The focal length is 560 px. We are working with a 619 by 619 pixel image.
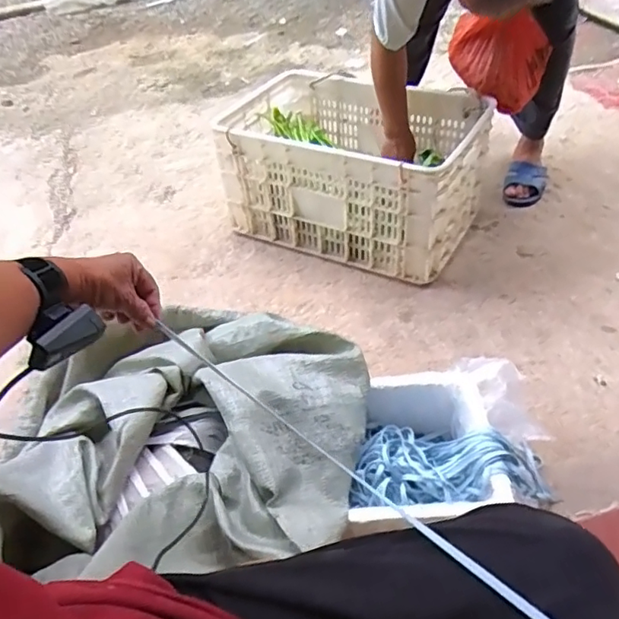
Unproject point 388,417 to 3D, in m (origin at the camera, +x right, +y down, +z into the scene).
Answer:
(0.130, 0.178, 0.917)

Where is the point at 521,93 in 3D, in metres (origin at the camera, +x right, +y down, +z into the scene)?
(0.504, -0.515, 1.331)

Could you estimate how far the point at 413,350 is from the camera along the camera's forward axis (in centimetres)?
116.1

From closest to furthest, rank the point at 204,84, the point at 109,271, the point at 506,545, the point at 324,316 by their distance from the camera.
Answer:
1. the point at 506,545
2. the point at 109,271
3. the point at 324,316
4. the point at 204,84

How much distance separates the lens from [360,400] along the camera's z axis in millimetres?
845

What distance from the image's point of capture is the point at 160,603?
36.8 cm

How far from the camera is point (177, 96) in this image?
87.96 inches

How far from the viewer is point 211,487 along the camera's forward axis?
0.742 metres

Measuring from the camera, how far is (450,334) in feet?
3.888

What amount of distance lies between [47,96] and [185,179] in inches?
41.57

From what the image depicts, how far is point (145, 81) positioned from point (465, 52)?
147.6 centimetres

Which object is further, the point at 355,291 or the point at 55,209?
the point at 55,209

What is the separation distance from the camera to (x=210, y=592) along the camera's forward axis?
398 mm

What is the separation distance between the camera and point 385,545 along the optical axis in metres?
0.422

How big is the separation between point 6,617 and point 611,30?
8.215 feet

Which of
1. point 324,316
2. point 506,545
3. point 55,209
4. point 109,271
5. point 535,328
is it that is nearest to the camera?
point 506,545

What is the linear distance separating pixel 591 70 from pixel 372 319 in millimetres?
1401

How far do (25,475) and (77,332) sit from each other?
0.335 meters

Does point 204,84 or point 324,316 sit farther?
point 204,84

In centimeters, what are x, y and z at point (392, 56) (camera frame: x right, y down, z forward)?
(18.6, -57.1, 126.3)

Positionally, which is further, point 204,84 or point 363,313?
point 204,84

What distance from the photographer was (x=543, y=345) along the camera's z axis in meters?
1.129

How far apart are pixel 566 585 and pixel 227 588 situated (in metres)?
0.231
